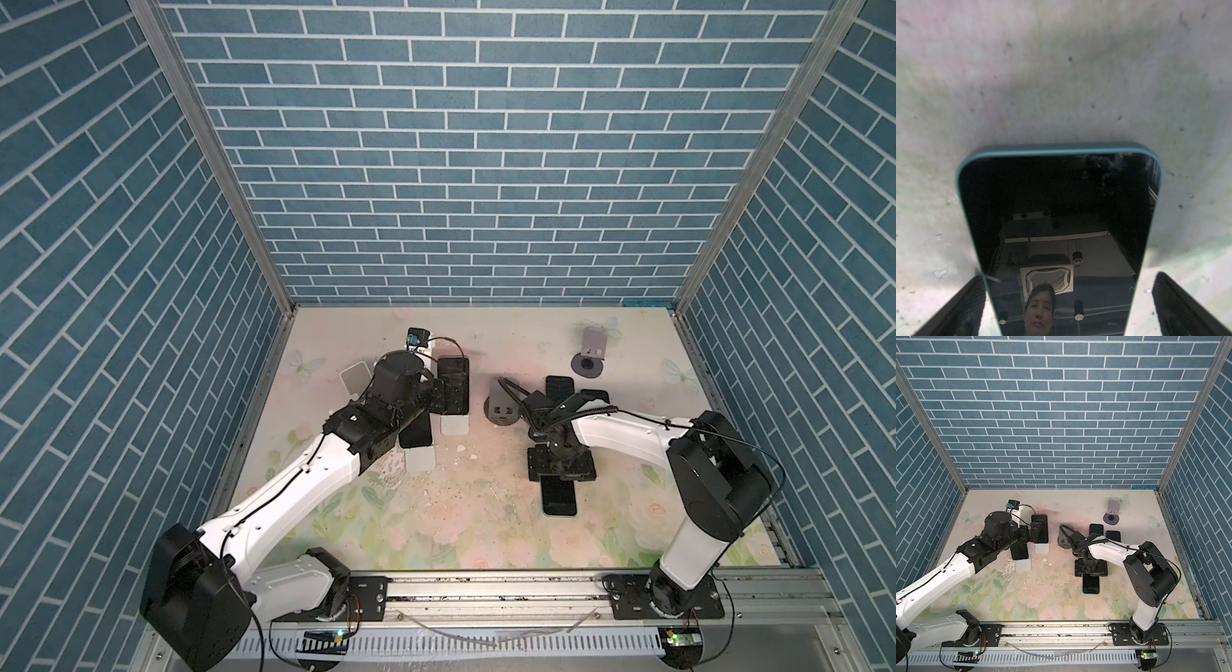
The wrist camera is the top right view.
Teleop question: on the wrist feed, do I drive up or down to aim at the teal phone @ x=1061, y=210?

Up

